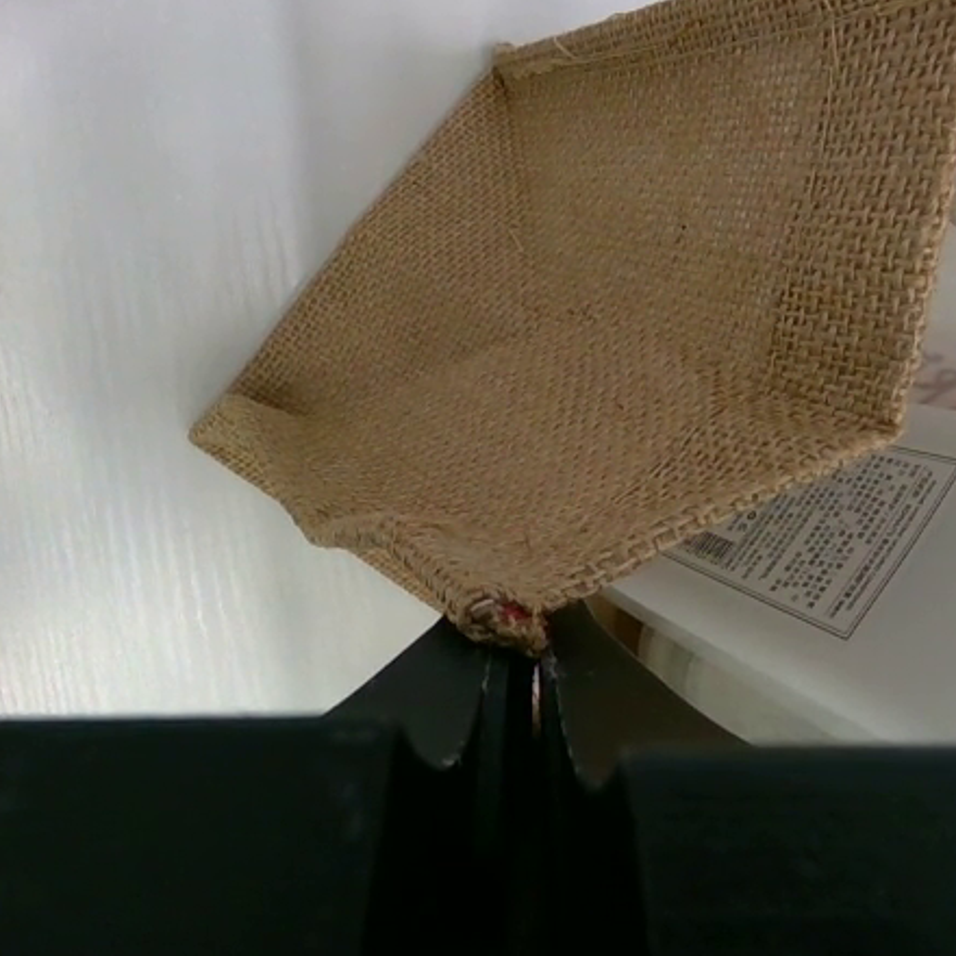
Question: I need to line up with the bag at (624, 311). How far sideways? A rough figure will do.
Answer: 2 centimeters right, more or less.

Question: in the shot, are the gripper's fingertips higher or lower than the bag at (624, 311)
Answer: The gripper's fingertips are lower in the shot.

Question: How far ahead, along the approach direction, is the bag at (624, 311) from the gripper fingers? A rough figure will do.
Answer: 5 centimeters in the pointing direction.

